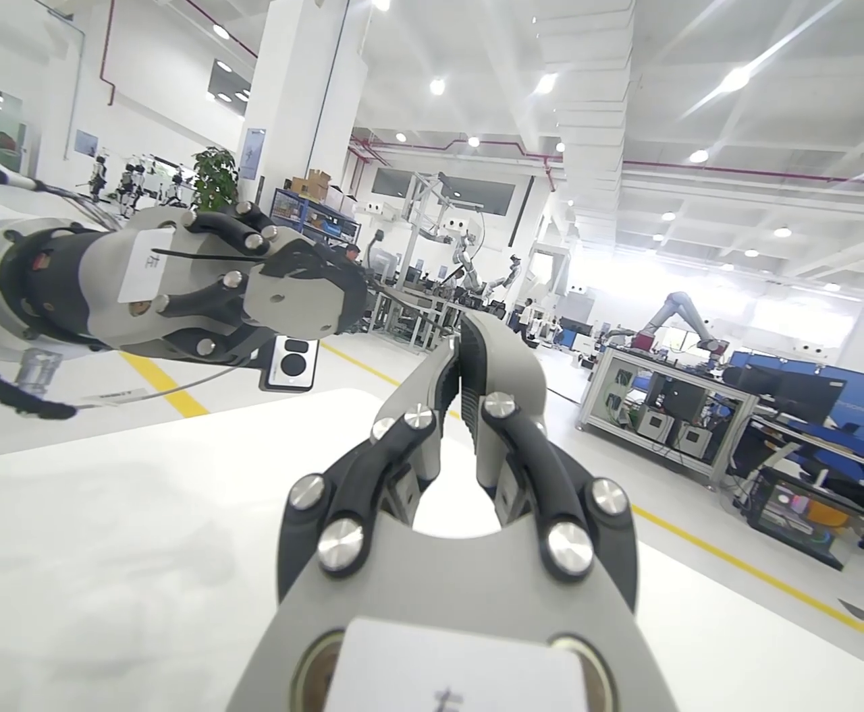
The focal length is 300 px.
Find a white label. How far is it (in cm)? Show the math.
Pixel: (145, 268)
Edge pixels: (136, 301), (156, 229)
Size in the image = √((156 - 136)² + (301 - 229)²) = 75 px
Real size ≈ 3.6 cm
Distance from the camera = focal length · real size / size in the image = 300 · 3.6 / 75 = 14.4 cm
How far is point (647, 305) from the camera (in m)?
6.310
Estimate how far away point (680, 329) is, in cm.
368.9
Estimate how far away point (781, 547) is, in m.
2.072
